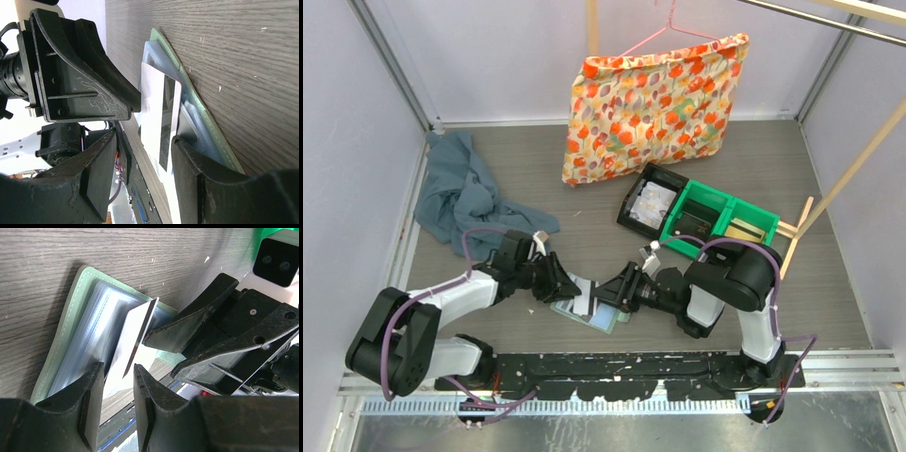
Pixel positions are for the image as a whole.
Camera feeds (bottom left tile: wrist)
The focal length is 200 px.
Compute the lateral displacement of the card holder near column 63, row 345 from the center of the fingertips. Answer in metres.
left by 0.032m
